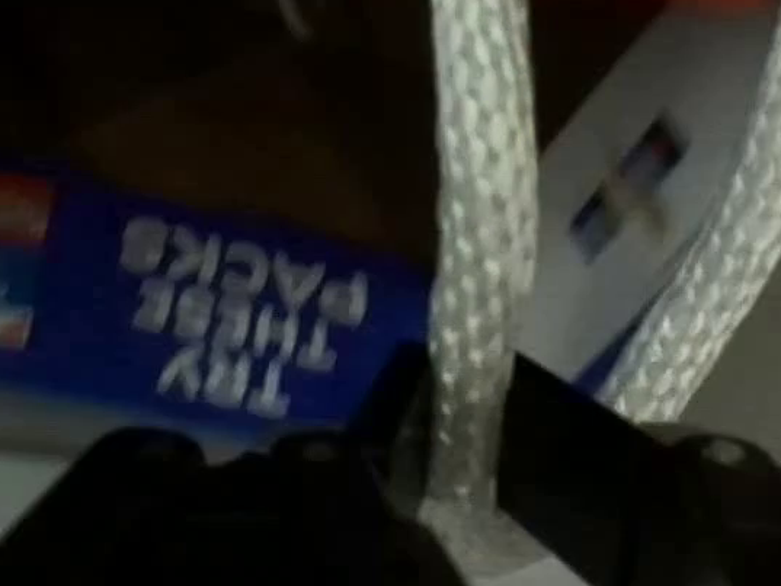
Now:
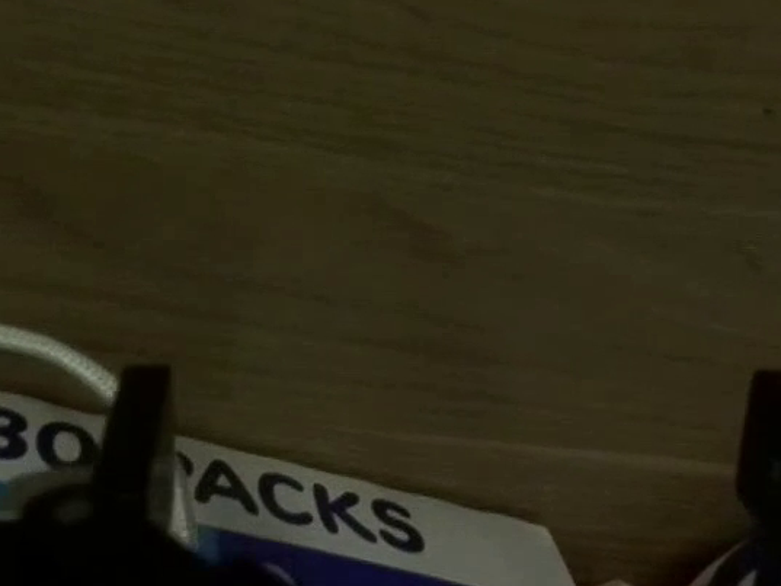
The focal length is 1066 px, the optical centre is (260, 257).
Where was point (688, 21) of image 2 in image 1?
out of view
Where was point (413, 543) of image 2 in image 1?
out of view
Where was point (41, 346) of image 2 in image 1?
out of view
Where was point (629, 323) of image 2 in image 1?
out of view
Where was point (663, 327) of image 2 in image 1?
out of view
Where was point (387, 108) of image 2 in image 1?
out of view
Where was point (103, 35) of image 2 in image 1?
out of view
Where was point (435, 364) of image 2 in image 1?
out of view
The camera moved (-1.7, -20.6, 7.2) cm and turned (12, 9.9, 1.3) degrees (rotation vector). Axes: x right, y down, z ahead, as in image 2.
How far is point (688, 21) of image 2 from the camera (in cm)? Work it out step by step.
In image 1: out of view, so can't triangulate
Estimated depth ~ 25.4 cm
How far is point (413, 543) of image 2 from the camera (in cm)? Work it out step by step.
In image 1: out of view, so can't triangulate
Estimated depth ~ 31.6 cm
